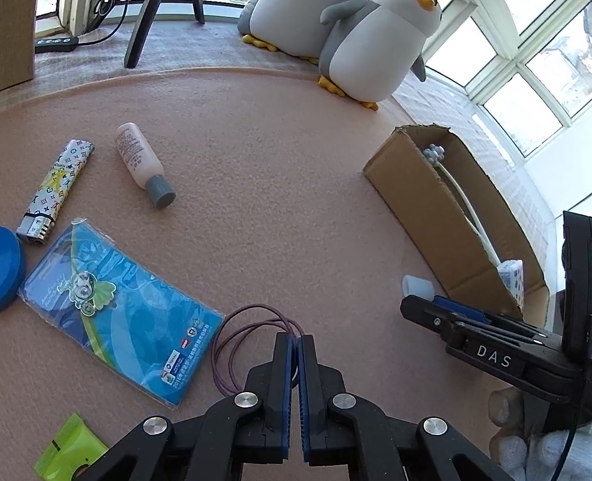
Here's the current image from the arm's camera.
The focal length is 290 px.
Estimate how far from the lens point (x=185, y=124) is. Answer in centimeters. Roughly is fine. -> about 22 cm
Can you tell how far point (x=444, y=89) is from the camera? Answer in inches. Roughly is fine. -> about 36 in
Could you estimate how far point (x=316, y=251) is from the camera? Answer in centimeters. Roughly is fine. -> about 21 cm
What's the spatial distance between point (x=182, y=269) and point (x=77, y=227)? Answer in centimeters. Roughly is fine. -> about 7 cm
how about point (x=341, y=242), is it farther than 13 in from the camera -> no
